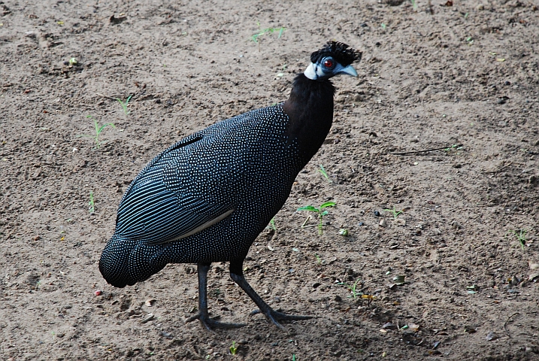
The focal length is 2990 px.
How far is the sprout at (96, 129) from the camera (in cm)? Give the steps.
Endpoints: (87, 116), (114, 128)
True size ≈ 5.2 cm
Apparent size = √((114 − 87)² + (128 − 116)²) = 30 px
Distance = focal length × true size / apparent size = 2990 × 5.2 / 30 = 518.3 cm
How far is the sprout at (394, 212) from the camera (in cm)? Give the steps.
Endpoints: (384, 208), (396, 218)
True size ≈ 2.6 cm
Apparent size = √((396 − 384)² + (218 − 208)²) = 16 px
Distance = focal length × true size / apparent size = 2990 × 2.6 / 16 = 485.9 cm
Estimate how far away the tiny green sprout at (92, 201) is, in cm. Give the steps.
Endpoints: (91, 190), (92, 213)
True size ≈ 3.9 cm
Apparent size = √((92 − 91)² + (213 − 190)²) = 23 px
Distance = focal length × true size / apparent size = 2990 × 3.9 / 23 = 507.0 cm
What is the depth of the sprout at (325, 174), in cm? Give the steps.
Endpoints: (319, 164), (331, 182)
True size ≈ 3.7 cm
Apparent size = √((331 − 319)² + (182 − 164)²) = 22 px
Distance = focal length × true size / apparent size = 2990 × 3.7 / 22 = 502.9 cm
